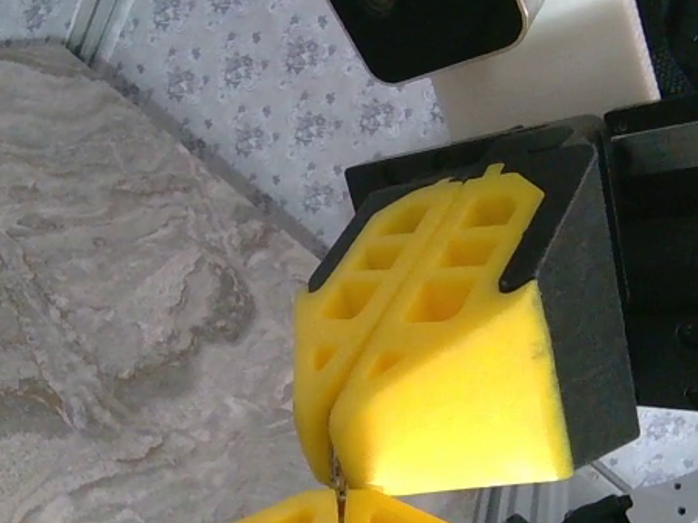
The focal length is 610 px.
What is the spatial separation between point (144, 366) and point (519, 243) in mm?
428

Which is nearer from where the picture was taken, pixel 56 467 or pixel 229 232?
pixel 56 467

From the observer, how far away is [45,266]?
0.49m

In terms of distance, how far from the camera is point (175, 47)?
73.1 centimetres

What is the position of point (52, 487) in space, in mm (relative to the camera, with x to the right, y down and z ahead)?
(-187, 143, 367)

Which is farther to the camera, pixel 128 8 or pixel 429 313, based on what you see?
pixel 128 8

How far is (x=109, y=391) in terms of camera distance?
0.44 meters

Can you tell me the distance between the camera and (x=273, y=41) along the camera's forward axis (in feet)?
2.27

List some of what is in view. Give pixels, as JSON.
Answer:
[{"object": "key", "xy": [337, 478]}]

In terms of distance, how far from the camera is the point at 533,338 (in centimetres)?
9.8

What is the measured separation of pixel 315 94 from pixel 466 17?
593mm

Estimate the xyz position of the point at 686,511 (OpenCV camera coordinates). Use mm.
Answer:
(219, 163, 395)

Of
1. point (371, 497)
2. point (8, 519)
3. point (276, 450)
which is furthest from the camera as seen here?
point (276, 450)

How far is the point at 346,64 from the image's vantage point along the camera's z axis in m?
0.68

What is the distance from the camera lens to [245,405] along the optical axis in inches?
20.31

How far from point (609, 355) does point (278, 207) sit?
2.196 ft

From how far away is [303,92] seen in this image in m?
0.70
